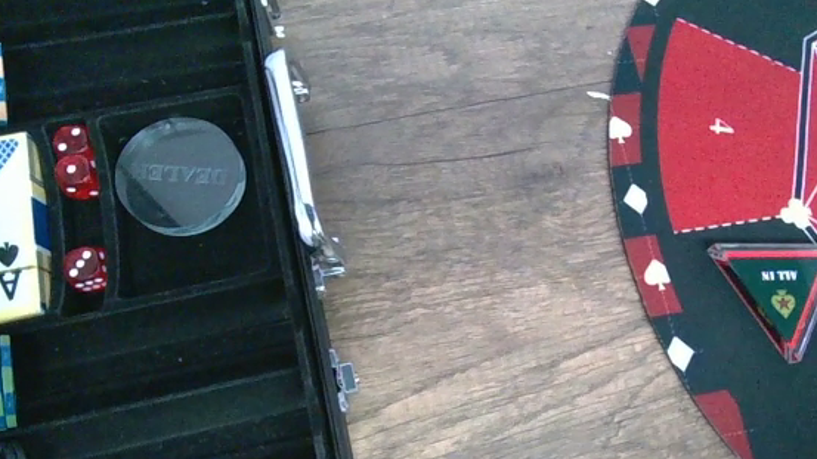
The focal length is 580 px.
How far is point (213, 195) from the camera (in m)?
0.281
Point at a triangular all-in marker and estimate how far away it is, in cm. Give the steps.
Location: (780, 281)
Edges: (774, 244), (774, 344)
Span in pixels = 344 - 244 = 100 px
Physical span ≈ 5.2 cm
Distance from the camera = focal length * physical span / span in pixels = 580 * 5.2 / 100 = 30.2 cm
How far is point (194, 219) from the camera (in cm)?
27.8
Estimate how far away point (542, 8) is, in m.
0.334
